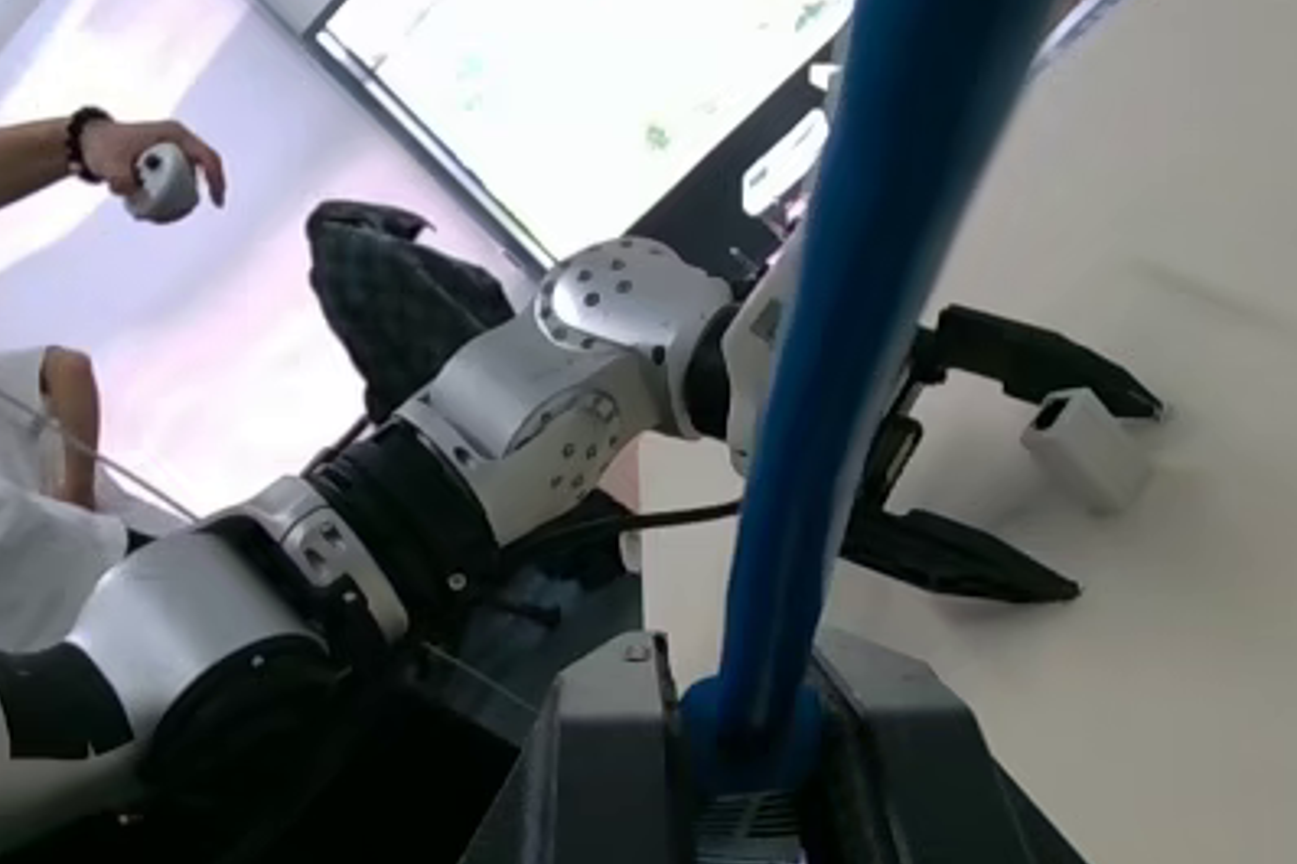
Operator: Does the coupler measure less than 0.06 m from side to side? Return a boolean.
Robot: True
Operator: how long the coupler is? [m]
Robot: About 0.038 m.
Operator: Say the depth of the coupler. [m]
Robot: About 0.377 m.
